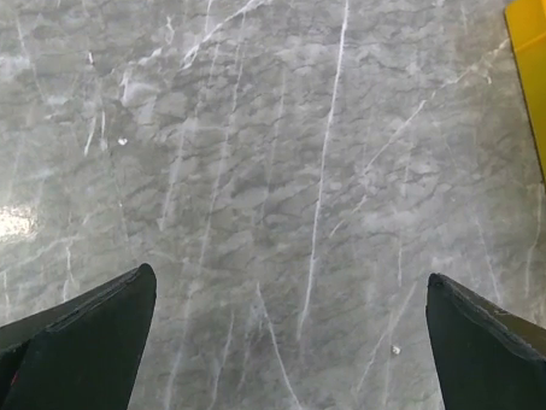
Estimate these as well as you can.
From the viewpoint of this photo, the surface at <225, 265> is 0.314 m away.
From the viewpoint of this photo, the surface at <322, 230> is 0.343 m away.
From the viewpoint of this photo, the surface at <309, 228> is 0.339 m away.
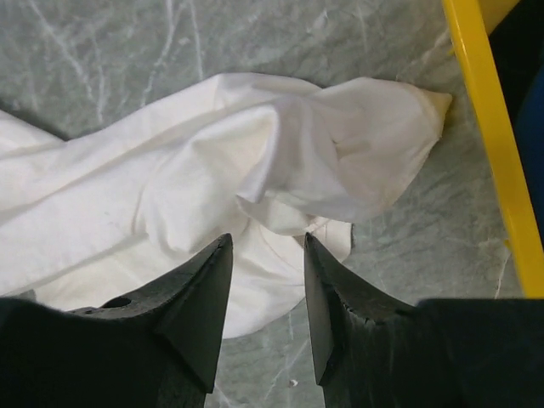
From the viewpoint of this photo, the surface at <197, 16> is 0.247 m away.
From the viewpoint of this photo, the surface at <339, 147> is 0.212 m away.
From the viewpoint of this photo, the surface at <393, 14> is 0.208 m away.
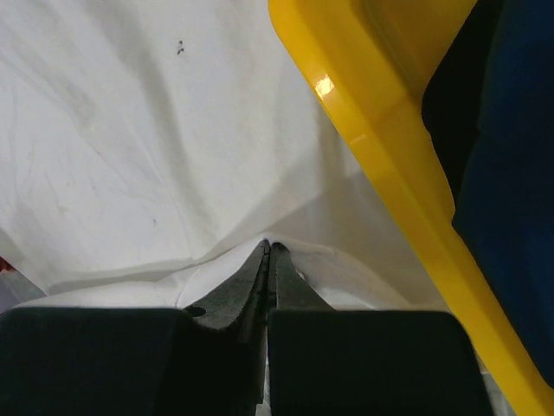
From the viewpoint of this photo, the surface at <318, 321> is 0.033 m away.
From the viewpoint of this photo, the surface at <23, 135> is 0.366 m away.
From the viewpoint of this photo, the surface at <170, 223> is 0.307 m away.
